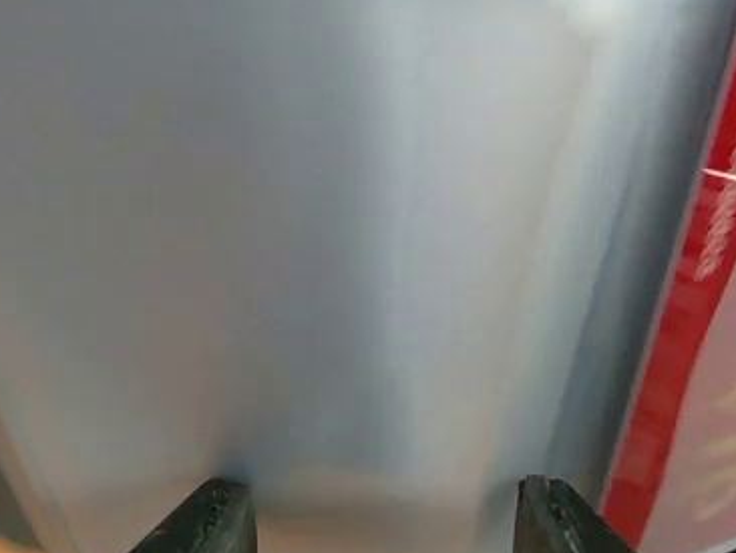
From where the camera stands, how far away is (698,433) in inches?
3.94

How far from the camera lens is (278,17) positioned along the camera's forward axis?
66mm

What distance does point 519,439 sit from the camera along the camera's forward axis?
96mm

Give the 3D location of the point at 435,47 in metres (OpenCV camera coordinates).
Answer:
(0.006, -0.020, 0.067)

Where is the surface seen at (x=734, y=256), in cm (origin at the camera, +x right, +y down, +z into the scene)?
(4.0, -0.2, 8.6)

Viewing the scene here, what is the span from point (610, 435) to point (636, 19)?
0.05m

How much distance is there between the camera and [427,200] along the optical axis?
0.07 m

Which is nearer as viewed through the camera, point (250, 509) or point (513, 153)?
point (513, 153)

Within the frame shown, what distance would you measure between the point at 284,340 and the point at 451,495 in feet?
0.10

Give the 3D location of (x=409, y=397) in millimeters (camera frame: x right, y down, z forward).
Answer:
(5, 14, 89)

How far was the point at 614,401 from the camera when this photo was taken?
0.10 m

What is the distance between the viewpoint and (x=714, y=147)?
0.256ft

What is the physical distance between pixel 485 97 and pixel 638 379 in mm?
44

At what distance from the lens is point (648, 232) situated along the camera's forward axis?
84 millimetres

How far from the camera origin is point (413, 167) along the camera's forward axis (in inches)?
2.88

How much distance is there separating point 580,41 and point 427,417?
0.04 meters

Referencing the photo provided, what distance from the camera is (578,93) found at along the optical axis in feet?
0.23

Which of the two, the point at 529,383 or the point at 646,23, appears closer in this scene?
the point at 646,23

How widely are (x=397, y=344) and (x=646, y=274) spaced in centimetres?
2.9
